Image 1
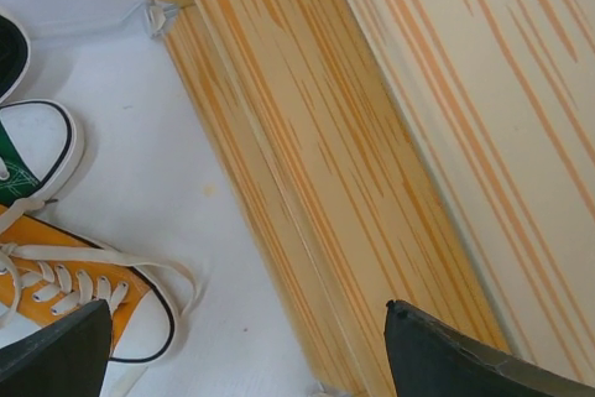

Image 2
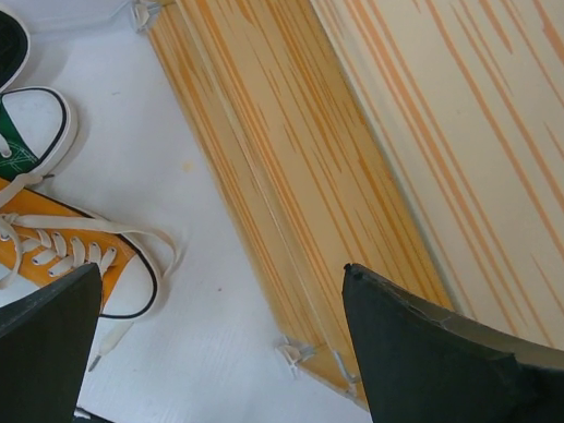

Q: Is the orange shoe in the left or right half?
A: left
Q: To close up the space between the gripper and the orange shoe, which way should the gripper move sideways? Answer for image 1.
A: left
